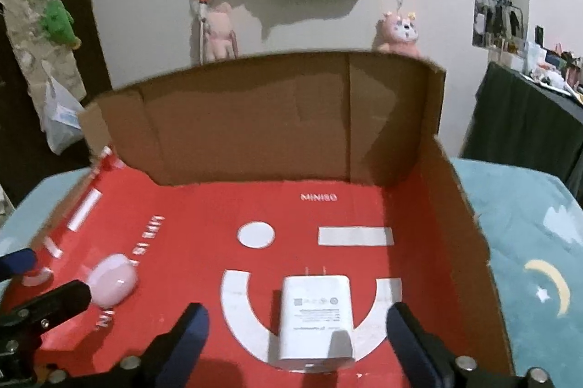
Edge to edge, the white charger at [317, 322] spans 44 millimeters.
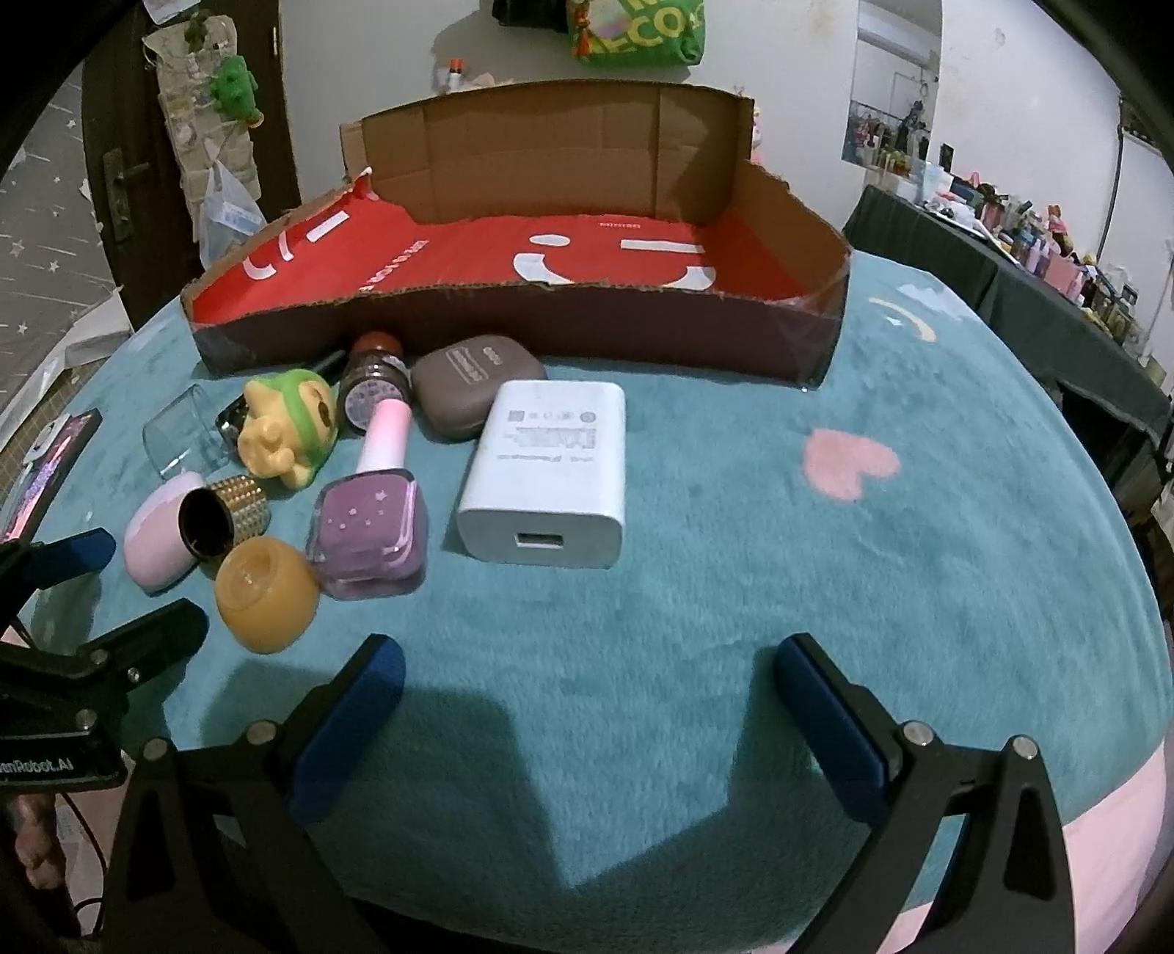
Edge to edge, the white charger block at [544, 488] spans 43 millimeters.
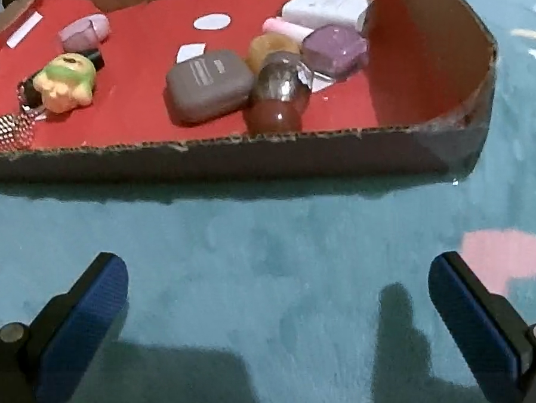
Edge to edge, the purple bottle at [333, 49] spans 41 millimeters.
